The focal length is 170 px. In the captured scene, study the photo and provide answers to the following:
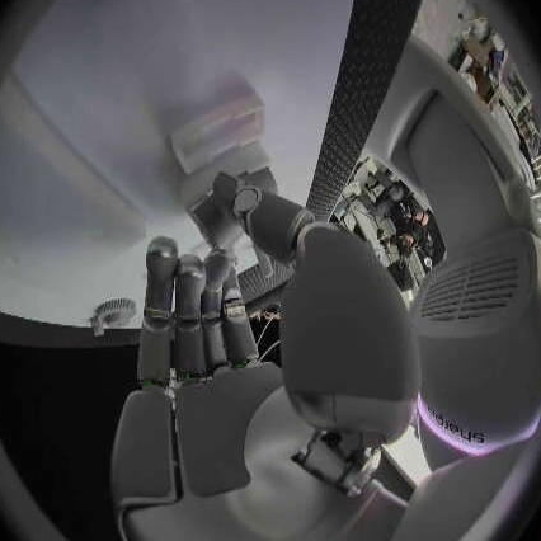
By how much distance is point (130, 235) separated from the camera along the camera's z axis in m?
0.111

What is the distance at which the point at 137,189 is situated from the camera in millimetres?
87

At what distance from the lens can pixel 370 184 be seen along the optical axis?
2.178 metres

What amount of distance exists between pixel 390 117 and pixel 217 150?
11.07 inches

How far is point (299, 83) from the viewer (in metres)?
0.084

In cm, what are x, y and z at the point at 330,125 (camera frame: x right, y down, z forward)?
(5.8, -10.8, 13.1)

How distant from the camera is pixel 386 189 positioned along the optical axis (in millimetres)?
1874

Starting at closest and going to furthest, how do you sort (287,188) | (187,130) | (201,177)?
(187,130) < (201,177) < (287,188)

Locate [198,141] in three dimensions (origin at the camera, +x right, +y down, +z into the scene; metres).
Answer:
(-0.040, -0.059, 0.081)

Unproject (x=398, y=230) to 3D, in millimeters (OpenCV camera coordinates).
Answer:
(1962, -477, 2171)

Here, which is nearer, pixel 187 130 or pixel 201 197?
pixel 187 130

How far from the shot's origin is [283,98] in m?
0.090

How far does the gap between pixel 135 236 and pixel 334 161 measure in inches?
8.77

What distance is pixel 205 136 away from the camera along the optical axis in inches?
3.19

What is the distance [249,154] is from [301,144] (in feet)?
0.177

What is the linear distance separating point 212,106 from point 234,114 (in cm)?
1.3

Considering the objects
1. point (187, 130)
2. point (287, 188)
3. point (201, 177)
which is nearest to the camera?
point (187, 130)

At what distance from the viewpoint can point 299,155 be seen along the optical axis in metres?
0.143

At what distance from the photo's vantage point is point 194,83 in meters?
0.059

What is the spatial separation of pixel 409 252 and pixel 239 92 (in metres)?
3.019

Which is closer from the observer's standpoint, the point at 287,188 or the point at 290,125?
the point at 290,125

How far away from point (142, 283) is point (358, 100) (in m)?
0.290

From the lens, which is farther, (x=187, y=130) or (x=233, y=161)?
(x=233, y=161)
